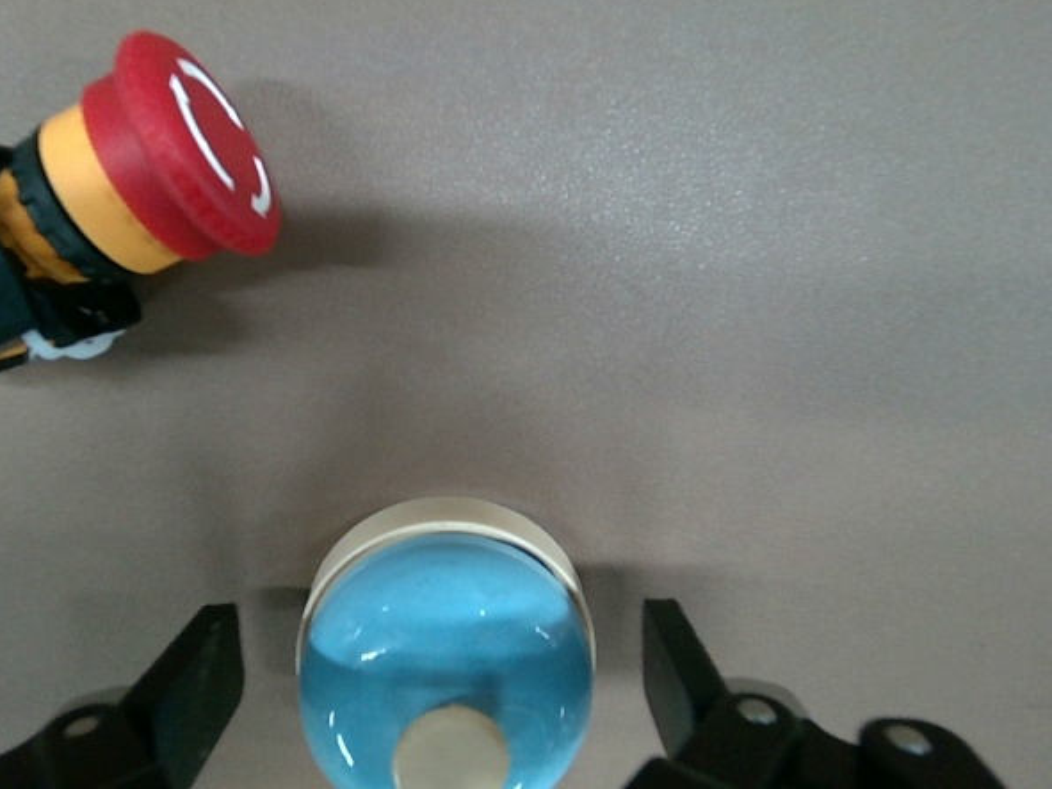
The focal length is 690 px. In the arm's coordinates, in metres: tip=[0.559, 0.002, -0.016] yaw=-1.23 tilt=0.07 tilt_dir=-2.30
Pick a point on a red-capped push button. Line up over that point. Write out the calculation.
Red-capped push button: pixel (100, 218)
Spot straight below the gripper: (441, 615)
Offset right in the picture ≈ -0.050 m
Offset up in the picture ≈ 0.092 m
Picture right, in the arm's axes = (cos(yaw), sin(yaw)) = (cos(-1.23), sin(-1.23)) = (0.334, -0.942)
Picture up, in the arm's axes = (-sin(yaw), cos(yaw)) = (0.942, 0.334)
Move = offset right × picture right + offset up × picture up = -0.050 × (0.334, -0.942) + 0.092 × (0.942, 0.334) = (0.070, 0.078) m
New position = tip + move = (0.559, 0.002) + (0.070, 0.078) = (0.629, 0.080) m
Length of the move = √(0.070² + 0.078²) = 0.105 m
Already lined up (within 0.02 m)? 0.105 ≥ 0.02, so no
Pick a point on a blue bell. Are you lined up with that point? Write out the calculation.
Blue bell: pixel (445, 647)
Spot straight below the gripper: (441, 615)
Offset right in the picture ≈ 0.002 m
Offset up in the picture ≈ 0.017 m (as if seen from straight overhead; perspective puts the point's pixel below the landing spot)
Picture right, in the arm's axes = (cos(yaw), sin(yaw)) = (cos(-1.23), sin(-1.23)) = (0.334, -0.942)
Picture up, in the arm's axes = (-sin(yaw), cos(yaw)) = (0.942, 0.334)
Move = offset right × picture right + offset up × picture up = 0.002 × (0.334, -0.942) + 0.017 × (0.942, 0.334) = (0.017, 0.004) m
New position = tip + move = (0.559, 0.002) + (0.017, 0.004) = (0.576, 0.006) m
Length of the move = √(0.017² + 0.004²) = 0.017 m
Lined up (within 0.02 m)? 0.017 < 0.02, so yes
